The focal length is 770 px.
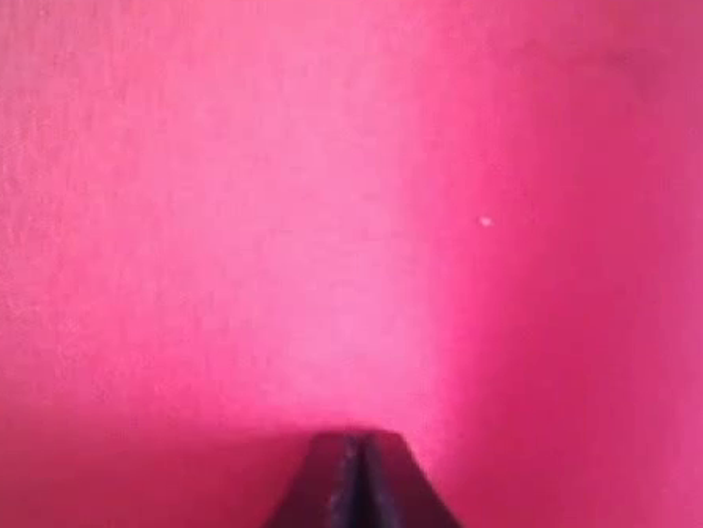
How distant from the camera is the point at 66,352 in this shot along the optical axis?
10.4cm

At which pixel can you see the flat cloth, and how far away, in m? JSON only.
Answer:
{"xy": [327, 163], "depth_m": 0.106}

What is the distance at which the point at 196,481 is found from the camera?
0.111 meters

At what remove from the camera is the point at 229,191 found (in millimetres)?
104

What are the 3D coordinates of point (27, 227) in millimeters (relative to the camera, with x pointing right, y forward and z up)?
(-42, 101, 5)

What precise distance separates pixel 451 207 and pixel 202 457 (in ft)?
0.165

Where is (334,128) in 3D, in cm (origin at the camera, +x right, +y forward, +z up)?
(-0.2, 10.5, 1.8)

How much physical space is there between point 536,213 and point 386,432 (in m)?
0.038

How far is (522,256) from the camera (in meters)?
0.112

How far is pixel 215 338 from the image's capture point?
0.353 feet

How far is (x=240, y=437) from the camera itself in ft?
0.364

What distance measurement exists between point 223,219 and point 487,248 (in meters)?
0.038

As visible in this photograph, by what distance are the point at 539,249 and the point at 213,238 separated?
0.046 meters

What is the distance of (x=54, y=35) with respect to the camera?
3.83 inches

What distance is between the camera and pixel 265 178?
4.13 inches
